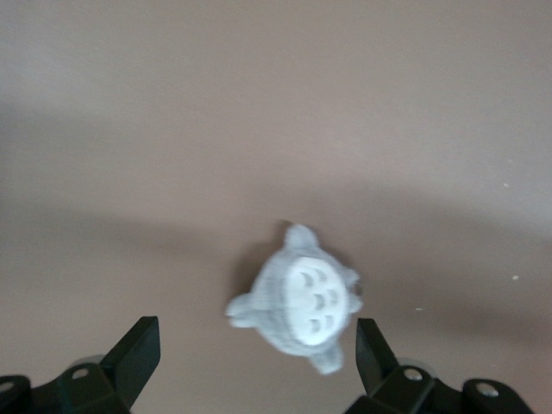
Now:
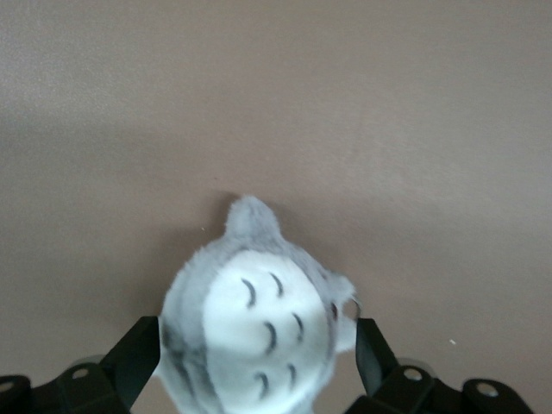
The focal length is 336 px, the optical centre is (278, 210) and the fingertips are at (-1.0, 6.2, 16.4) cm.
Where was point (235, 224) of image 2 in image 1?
[292, 241]
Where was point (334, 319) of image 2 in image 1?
[349, 293]
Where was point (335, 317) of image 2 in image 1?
[347, 292]
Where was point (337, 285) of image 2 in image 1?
[347, 274]
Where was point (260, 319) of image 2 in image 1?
[314, 292]
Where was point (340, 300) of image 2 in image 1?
[348, 283]
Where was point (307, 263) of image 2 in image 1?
[334, 262]
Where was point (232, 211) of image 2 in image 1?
[289, 233]
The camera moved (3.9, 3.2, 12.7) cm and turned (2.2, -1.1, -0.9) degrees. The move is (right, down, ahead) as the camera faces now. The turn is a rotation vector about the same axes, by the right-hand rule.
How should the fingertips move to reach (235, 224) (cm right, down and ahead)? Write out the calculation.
Same point in image 1: (292, 241)
Lens distortion: small
Corrected for the turn = (292, 241) rotated by (-2.2, 1.1, 0.9) degrees = (298, 254)
Disparity in x = 298 - 235 = 63 px
Pixels from centre = 298 - 278 = 20 px
Depth = (focal length · move right - pixels from centre · move ahead) / disparity = (336 · 3.9 - 20 · 12.7) / 63 = (1310.4 - 254) / 63 = 1056.4 / 63 = 16.8 cm
Right of the camera = (x - centre x) · depth / focal length = (235 - 278) · 16.8 / 336 = -2.1 cm
Down from the camera = (y - centre y) · depth / focal length = (224 - 210) · 16.8 / 336 = 0.7 cm
From the fingertips = (right, down, depth) - fingertips = (-2.1, 0.7, 16.8) - (-1.0, 6.2, 16.4) = (-1.1, -5.5, 0.4) cm
Would closing now pinch that exact spot? no
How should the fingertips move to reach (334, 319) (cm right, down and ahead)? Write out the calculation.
Same point in image 1: (349, 293)
Lens distortion: small
Corrected for the turn = (349, 293) rotated by (-2.2, 1.1, 0.9) degrees = (355, 308)
Disparity in x = 355 - 334 = 21 px
Pixels from centre = 355 - 278 = 77 px
Depth = (focal length · move right - pixels from centre · move ahead) / disparity = (336 · 3.9 - 77 · 12.7) / 21 = (1310.4 - 977.9) / 21 = 332.5 / 21 = 15.8 cm
Right of the camera = (x - centre x) · depth / focal length = (334 - 278) · 15.8 / 336 = 2.6 cm
Down from the camera = (y - centre y) · depth / focal length = (319 - 210) · 15.8 / 336 = 5.1 cm
From the fingertips = (right, down, depth) - fingertips = (2.6, 5.1, 15.8) - (-1.0, 6.2, 16.4) = (3.6, -1.1, -0.6) cm
Would closing now pinch that exact spot? maybe
